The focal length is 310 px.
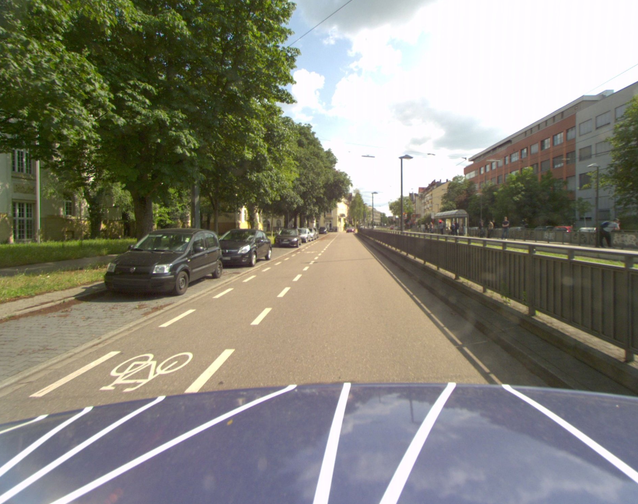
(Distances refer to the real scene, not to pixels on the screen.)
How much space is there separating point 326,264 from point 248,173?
858 cm

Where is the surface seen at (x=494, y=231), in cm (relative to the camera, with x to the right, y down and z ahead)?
(1669, -188, 2769)

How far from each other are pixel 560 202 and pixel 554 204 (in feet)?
4.32

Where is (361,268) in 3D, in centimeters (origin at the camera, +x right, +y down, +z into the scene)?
(170, 61, 1183)

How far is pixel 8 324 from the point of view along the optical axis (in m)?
5.84

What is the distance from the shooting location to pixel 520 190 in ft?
142

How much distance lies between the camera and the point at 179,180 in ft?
37.4

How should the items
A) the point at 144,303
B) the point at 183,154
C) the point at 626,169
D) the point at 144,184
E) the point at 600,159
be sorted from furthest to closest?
1. the point at 600,159
2. the point at 626,169
3. the point at 144,184
4. the point at 183,154
5. the point at 144,303

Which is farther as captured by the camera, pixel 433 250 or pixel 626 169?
pixel 626 169

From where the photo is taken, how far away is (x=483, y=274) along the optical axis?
5.33 m

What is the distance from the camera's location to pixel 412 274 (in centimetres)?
929

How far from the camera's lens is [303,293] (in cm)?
786

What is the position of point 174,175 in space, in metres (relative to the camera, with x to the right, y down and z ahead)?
(-5.30, -2.87, 11.92)

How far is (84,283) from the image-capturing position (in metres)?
9.03

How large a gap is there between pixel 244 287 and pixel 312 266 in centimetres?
437

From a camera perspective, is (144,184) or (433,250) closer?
(433,250)

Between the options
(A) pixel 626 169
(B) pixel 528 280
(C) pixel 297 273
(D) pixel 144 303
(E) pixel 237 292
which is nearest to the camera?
(B) pixel 528 280

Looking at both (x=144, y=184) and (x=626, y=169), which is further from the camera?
(x=626, y=169)

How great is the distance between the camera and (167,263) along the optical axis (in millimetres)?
7381

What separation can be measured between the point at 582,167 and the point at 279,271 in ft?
193

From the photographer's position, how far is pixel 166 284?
707cm

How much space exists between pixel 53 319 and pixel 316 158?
34.1m

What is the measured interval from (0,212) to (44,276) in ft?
67.7
